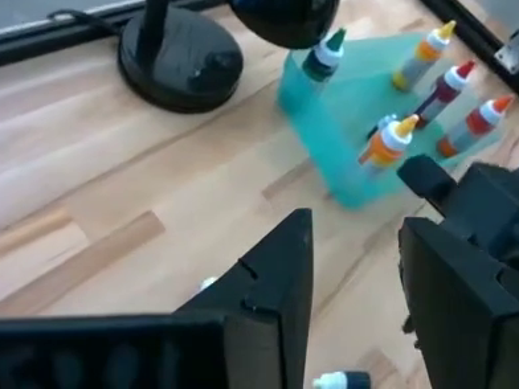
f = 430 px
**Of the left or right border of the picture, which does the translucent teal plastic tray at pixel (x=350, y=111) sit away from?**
left

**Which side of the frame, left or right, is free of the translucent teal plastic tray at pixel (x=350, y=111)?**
left

